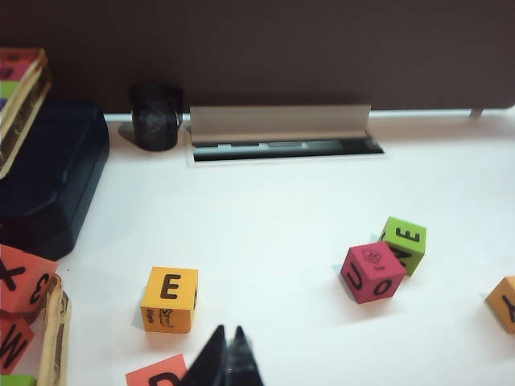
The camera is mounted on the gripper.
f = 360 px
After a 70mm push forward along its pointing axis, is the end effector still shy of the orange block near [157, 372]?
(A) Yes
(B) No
(A) Yes
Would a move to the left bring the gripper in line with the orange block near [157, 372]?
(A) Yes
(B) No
(A) Yes
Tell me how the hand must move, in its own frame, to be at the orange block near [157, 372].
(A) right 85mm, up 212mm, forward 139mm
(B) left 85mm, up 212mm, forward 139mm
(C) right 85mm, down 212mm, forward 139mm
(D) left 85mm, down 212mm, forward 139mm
(D) left 85mm, down 212mm, forward 139mm
